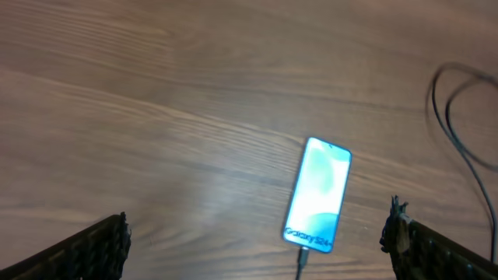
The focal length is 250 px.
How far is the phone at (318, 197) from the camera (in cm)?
36.3
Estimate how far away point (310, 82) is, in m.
0.421
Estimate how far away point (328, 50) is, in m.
0.444
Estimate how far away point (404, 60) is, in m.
0.473
